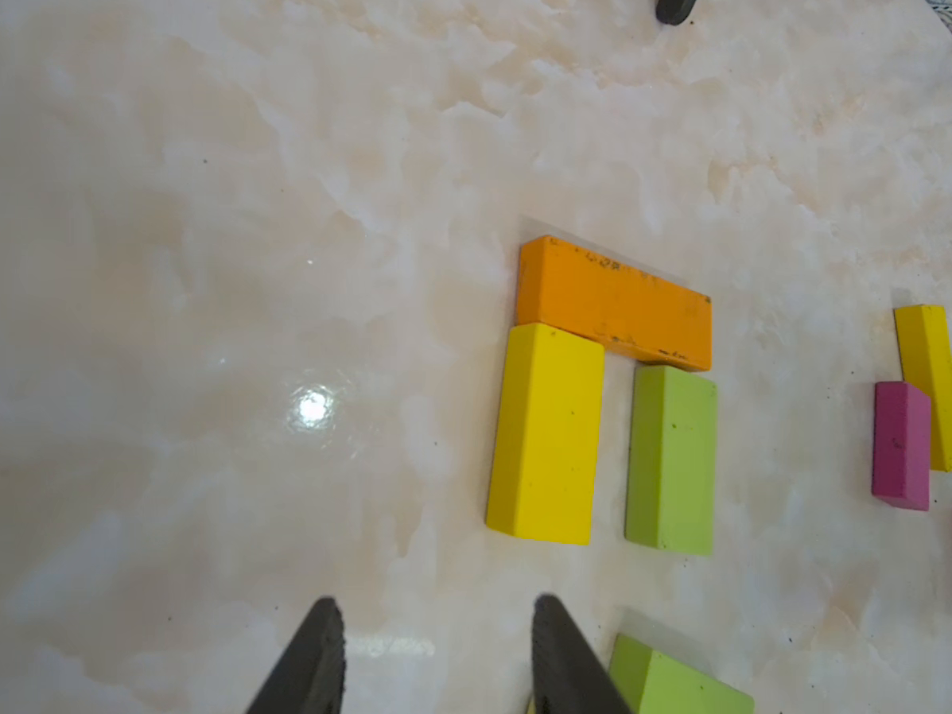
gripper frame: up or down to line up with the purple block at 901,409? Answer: down
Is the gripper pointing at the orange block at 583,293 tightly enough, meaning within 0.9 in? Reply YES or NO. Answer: NO
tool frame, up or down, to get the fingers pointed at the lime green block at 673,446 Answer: down
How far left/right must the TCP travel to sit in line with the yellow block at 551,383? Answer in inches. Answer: 1.3 right
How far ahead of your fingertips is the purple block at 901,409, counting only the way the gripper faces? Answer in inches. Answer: 6.9
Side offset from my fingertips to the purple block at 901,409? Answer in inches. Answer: 9.8 right
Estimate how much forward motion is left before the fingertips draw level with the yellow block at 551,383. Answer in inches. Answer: 3.1
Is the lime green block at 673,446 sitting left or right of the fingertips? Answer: right
